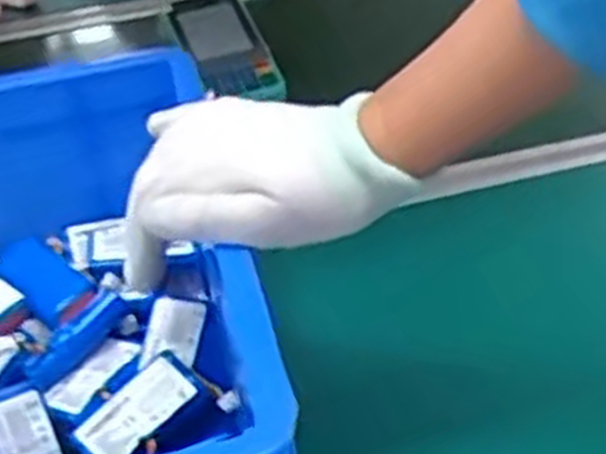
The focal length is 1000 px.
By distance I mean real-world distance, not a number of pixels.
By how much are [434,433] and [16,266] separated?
0.864 ft

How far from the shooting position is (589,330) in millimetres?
620

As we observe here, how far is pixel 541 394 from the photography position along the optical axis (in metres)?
0.570

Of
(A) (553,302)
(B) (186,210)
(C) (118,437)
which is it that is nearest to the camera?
(B) (186,210)

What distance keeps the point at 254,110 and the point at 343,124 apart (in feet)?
0.201

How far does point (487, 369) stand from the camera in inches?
23.14

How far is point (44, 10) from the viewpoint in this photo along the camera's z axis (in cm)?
116.0

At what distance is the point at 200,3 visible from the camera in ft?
3.221

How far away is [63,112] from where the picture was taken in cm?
61.8

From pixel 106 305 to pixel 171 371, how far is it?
76mm

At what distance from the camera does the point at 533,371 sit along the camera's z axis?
0.587 meters

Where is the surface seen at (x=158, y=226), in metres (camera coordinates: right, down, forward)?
(-0.064, 0.000, 0.455)

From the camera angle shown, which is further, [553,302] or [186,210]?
[553,302]

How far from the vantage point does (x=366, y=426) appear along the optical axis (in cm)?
53.7

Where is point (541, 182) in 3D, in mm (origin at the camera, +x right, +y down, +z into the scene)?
(180, -34, 745)

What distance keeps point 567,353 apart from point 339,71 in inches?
25.70

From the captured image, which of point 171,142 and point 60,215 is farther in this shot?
point 60,215

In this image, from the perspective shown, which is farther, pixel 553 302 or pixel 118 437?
pixel 553 302

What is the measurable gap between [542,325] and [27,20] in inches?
28.04

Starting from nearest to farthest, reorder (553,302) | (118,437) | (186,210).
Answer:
(186,210) < (118,437) < (553,302)

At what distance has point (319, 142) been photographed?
0.455 metres

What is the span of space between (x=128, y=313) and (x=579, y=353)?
10.75 inches

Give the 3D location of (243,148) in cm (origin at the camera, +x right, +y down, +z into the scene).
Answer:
(-2.7, -3.6, 46.6)
